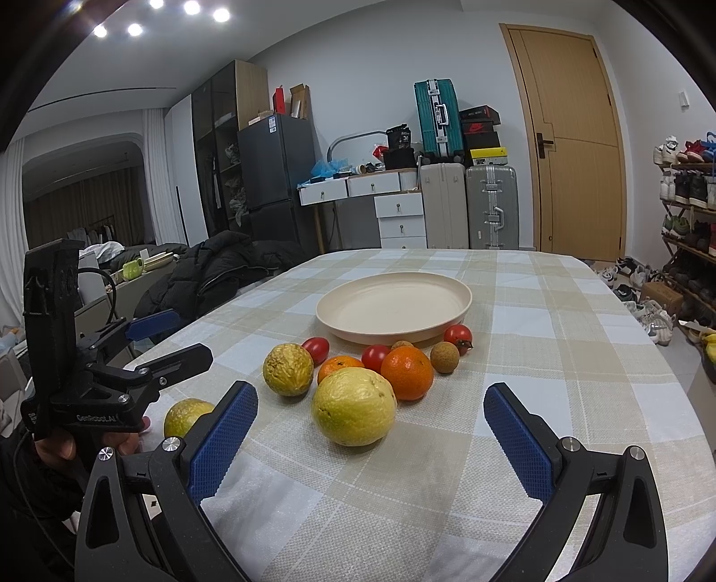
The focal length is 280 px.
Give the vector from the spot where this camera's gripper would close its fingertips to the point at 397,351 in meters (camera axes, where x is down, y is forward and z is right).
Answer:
(0.000, 0.111, 0.023)

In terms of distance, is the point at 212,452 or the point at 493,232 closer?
the point at 212,452

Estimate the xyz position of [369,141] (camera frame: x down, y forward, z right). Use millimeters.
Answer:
(-1637, 2309, -12)

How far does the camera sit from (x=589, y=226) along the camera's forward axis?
6.801 ft

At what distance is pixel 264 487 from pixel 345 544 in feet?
0.25

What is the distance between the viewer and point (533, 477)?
0.06m

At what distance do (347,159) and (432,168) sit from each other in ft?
3.29

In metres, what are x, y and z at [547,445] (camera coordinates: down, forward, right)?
(0.041, 0.063, 0.053)

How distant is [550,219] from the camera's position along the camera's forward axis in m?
2.21

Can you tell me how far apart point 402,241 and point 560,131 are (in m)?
2.03

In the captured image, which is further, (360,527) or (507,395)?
(360,527)

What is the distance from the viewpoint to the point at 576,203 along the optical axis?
203.2 cm

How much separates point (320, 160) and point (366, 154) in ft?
1.63

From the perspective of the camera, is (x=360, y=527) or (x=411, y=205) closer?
(x=360, y=527)

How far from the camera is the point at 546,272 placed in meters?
0.50

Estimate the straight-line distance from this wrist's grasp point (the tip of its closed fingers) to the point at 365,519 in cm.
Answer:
9.6

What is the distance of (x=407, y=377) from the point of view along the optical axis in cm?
22.2

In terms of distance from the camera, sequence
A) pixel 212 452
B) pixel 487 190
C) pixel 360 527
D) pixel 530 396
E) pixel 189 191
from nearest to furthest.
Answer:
pixel 212 452
pixel 360 527
pixel 530 396
pixel 487 190
pixel 189 191

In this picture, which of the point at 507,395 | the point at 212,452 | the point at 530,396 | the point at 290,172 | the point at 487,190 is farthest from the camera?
the point at 290,172

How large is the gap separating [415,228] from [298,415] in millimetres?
2143

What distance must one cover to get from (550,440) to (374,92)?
116.45 inches

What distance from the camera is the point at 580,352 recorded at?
252 millimetres

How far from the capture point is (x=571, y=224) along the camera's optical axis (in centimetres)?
214.5

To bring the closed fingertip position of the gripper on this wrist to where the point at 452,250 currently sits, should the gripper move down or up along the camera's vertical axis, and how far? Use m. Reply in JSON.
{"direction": "up", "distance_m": 0.208}

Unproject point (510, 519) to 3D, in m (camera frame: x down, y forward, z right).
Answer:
(0.130, 0.116, 0.087)

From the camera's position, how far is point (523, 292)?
1.388 ft

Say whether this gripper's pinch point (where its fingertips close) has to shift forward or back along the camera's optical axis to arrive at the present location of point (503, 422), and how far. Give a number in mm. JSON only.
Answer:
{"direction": "back", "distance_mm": 41}
